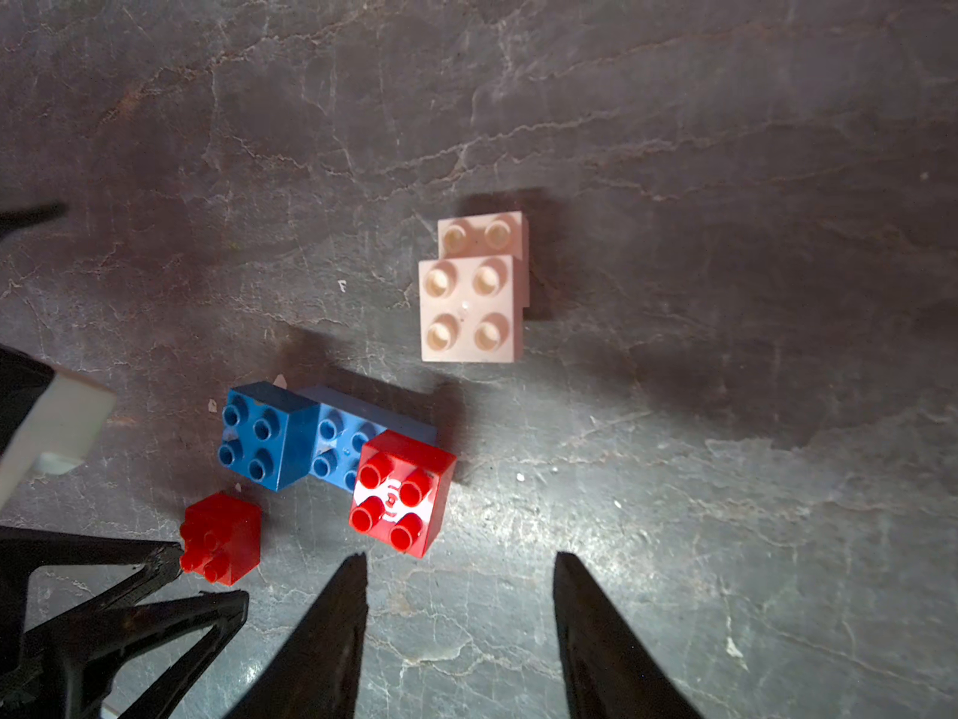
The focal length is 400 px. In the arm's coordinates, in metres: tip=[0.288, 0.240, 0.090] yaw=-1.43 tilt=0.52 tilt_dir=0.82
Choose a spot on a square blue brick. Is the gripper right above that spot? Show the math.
Square blue brick: at (267, 417)
Going straight down, the gripper lands at: (521, 469)
Gap right in the image: about -0.093 m
Gap up in the image: about 0.022 m
Image right, in the arm's axes = (cos(yaw), sin(yaw)) = (cos(-1.43), sin(-1.43)) = (0.140, -0.990)
Image up, in the arm's axes = (-sin(yaw), cos(yaw)) = (0.990, 0.140)
Move = gap right * image right + gap up * image up = -0.093 * (0.140, -0.990) + 0.022 * (0.990, 0.140) = (0.009, 0.095) m
Target = tip + move = (0.288, 0.240) + (0.009, 0.095) = (0.297, 0.335) m
Length of the move = sqrt(0.009^2 + 0.095^2) = 0.095 m
Lined up (within 0.02 m)? 0.095 >= 0.02, so no
